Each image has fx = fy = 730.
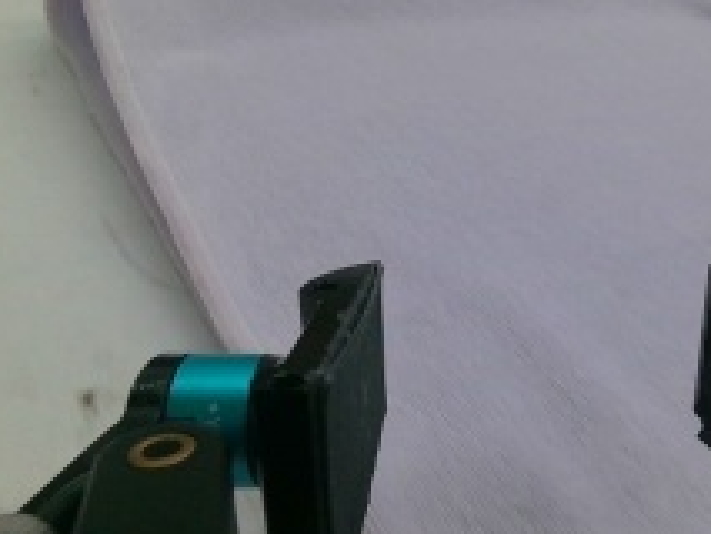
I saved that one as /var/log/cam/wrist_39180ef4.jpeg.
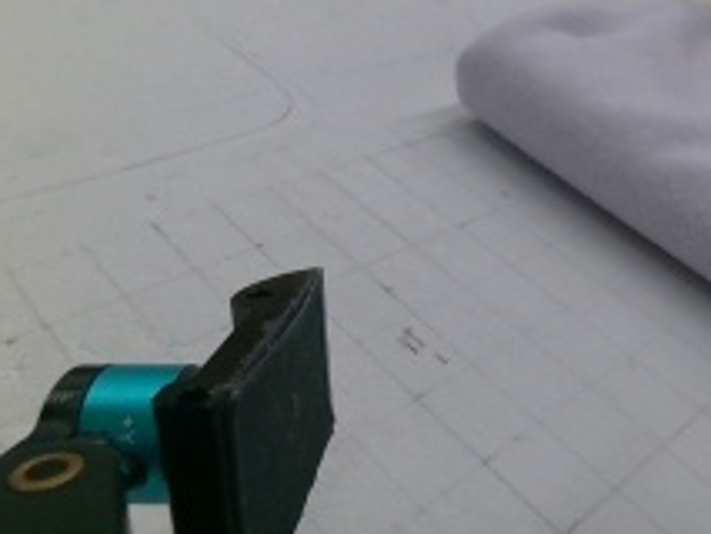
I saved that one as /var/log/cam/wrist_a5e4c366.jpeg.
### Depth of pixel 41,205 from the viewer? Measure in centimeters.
22.9 cm

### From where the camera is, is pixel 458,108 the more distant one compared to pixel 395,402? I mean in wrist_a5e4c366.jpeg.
yes

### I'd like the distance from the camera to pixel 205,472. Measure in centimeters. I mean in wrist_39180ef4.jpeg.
6.6 cm

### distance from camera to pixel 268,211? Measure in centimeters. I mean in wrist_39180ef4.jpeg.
20.6 cm

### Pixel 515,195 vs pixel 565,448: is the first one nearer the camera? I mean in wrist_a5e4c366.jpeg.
no

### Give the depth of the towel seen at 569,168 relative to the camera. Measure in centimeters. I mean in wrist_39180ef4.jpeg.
24.8 cm

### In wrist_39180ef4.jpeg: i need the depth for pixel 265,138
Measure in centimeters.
23.0 cm

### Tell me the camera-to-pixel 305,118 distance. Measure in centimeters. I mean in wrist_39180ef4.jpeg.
24.1 cm

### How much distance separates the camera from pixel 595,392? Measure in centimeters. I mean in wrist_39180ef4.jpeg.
17.7 cm

